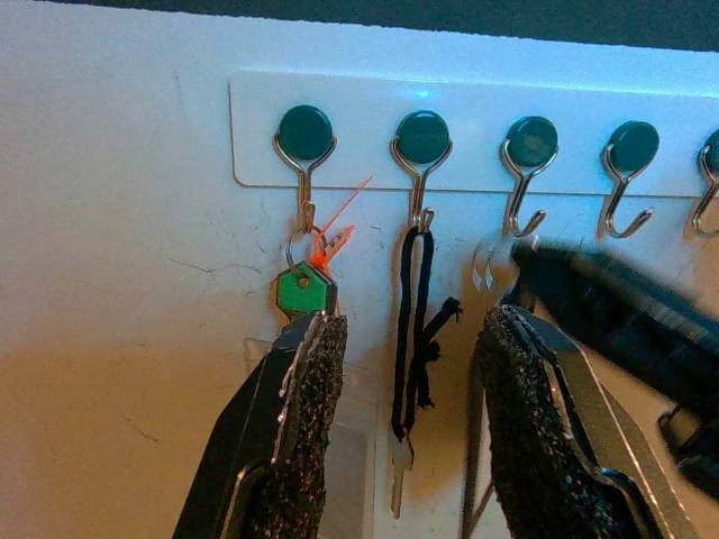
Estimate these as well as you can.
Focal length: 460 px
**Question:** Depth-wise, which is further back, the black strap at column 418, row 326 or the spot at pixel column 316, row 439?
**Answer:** black strap at column 418, row 326

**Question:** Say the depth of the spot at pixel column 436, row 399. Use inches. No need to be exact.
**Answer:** 6

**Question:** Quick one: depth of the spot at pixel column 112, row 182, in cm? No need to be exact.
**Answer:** 12

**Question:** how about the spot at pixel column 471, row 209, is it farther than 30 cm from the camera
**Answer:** No

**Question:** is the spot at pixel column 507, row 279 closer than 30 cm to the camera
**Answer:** Yes

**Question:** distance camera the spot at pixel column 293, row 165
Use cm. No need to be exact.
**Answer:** 13

